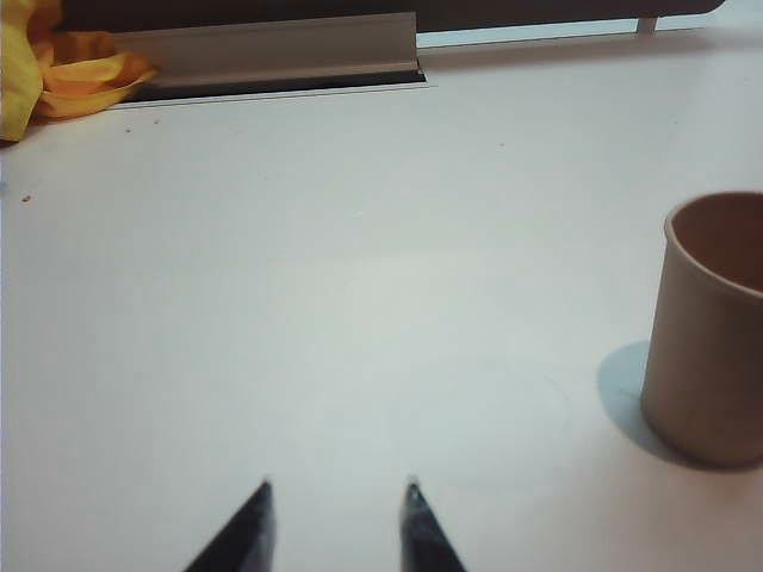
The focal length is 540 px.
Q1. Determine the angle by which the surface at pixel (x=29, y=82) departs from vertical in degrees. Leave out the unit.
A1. 12

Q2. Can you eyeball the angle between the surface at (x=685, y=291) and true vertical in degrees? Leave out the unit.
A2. 5

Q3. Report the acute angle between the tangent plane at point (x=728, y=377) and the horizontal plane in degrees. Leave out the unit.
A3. 84

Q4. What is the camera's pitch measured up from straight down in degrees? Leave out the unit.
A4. 52

